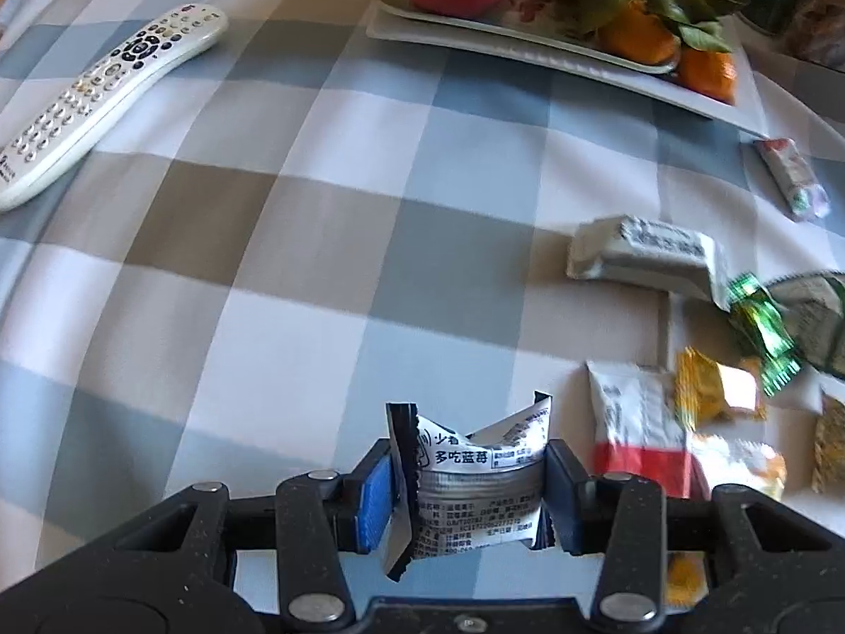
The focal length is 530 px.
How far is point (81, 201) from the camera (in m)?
0.216
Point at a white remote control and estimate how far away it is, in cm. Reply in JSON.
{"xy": [102, 101], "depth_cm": 21.4}
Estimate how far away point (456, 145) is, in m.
0.255
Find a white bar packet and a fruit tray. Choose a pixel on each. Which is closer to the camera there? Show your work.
White bar packet: pixel (647, 257), depth ≈ 22.1 cm
Fruit tray: pixel (541, 52), depth ≈ 26.1 cm
Comparison: 22.1 < 26.1
Closer to the camera: white bar packet
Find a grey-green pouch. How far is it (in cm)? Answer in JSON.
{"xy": [824, 321], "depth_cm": 21.9}
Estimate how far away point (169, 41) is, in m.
0.237
